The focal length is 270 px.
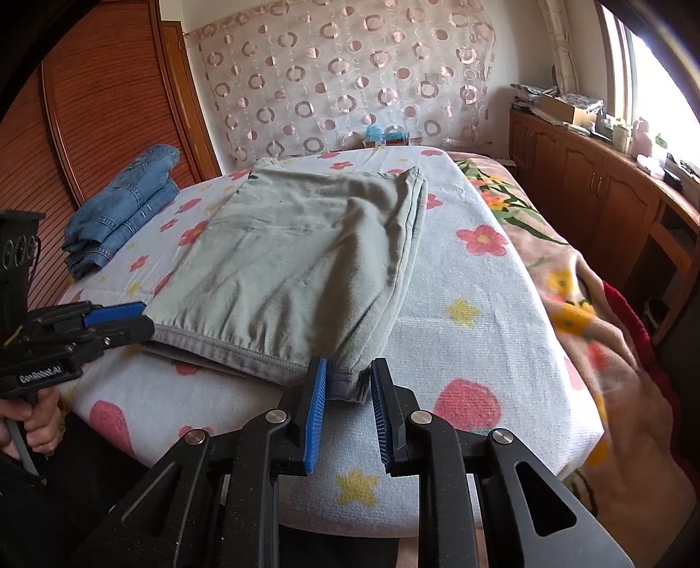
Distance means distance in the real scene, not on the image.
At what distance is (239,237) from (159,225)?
24.0cm

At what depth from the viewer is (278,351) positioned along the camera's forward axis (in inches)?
5.46

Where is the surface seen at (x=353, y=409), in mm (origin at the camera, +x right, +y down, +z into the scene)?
(4, 50, 121)

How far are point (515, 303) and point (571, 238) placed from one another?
146.0 cm

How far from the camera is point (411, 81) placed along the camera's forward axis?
4.544ft

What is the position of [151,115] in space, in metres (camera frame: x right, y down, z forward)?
(-0.863, -0.824, 0.778)

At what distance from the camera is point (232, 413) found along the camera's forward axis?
0.12 m

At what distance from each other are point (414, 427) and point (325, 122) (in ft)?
6.92

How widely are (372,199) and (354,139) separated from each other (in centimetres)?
188.7

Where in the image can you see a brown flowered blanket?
[590, 306]

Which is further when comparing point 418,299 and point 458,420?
point 418,299

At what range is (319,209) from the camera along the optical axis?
23.9 centimetres

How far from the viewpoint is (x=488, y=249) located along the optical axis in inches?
6.89

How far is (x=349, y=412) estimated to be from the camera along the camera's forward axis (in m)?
0.12

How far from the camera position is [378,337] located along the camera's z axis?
0.13m

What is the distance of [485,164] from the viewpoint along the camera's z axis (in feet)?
3.60

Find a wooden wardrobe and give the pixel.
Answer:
[109, 96]

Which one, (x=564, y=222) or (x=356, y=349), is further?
(x=564, y=222)

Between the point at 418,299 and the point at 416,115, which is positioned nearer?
the point at 418,299
